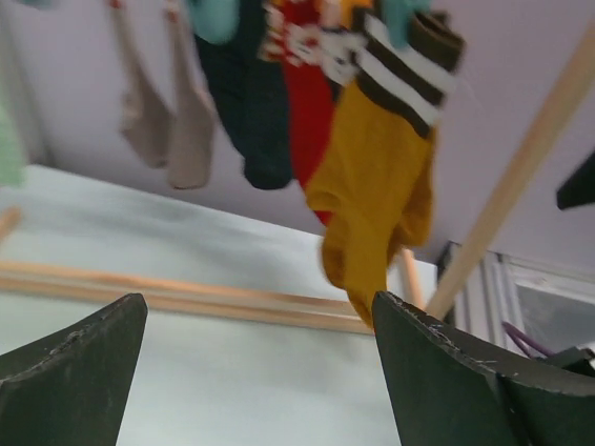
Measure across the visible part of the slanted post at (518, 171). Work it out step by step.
Real size ≈ 2.2 cm
Edge pixels: (508, 165), (532, 179)
Size in pixels = √((532 − 508)² + (179 − 165)²) = 28 px
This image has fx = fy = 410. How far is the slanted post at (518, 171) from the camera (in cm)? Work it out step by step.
Distance from the camera = focal length × real size ÷ size in pixels = 410 × 2.2 ÷ 28 = 32.2 cm
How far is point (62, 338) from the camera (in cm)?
10.1
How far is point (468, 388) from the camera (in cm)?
8.1
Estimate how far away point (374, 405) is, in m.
0.45
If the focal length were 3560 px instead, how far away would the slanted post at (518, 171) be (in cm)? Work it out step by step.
Distance from the camera = focal length × real size ÷ size in pixels = 3560 × 2.2 ÷ 28 = 279.7 cm
